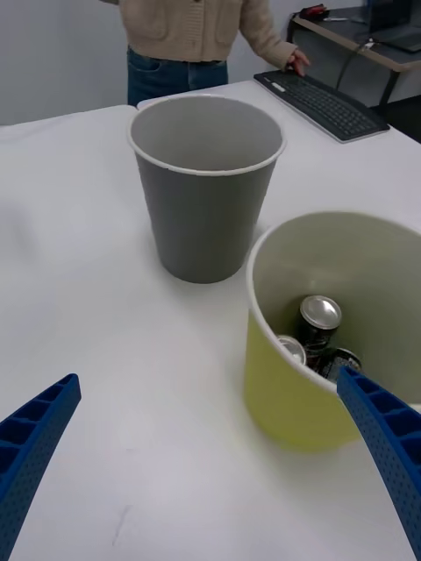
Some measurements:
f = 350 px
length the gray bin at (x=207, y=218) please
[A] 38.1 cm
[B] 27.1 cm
B
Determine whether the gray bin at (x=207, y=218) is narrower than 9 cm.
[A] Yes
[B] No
B
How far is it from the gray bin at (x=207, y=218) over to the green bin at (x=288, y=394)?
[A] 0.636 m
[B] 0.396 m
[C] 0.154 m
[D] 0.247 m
D
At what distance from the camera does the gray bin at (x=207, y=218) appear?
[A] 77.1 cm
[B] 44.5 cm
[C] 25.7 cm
B
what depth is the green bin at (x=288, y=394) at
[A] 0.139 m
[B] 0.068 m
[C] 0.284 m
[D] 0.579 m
C
